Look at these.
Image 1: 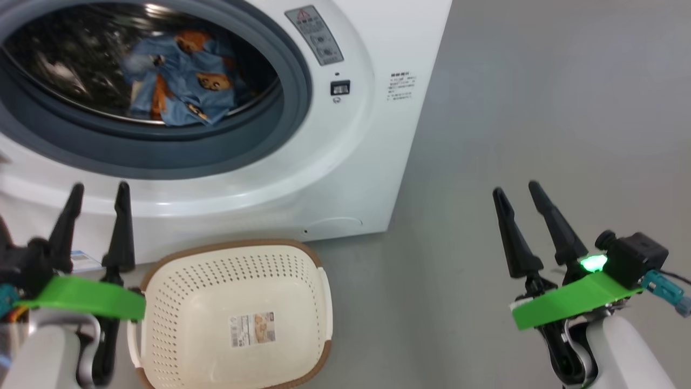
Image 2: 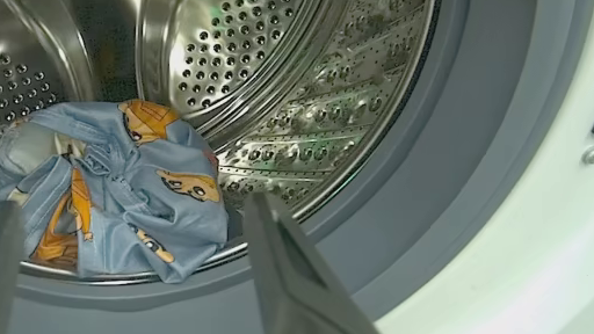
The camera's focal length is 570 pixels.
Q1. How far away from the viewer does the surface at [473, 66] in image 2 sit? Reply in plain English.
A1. Its depth is about 28.1 cm.

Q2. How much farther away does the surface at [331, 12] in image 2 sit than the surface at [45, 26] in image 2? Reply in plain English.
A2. The surface at [331, 12] in image 2 is farther by 7.3 cm.

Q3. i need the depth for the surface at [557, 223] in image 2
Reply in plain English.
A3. 31.9 cm.

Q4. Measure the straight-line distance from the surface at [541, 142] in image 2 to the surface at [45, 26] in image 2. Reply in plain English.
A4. The distance is about 39.8 cm.

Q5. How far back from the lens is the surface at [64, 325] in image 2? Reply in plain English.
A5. Its depth is about 27.5 cm.

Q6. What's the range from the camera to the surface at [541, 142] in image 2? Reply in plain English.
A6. It's roughly 28.2 cm from the lens.

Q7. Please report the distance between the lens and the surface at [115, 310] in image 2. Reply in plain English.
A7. Maybe 29.4 cm.

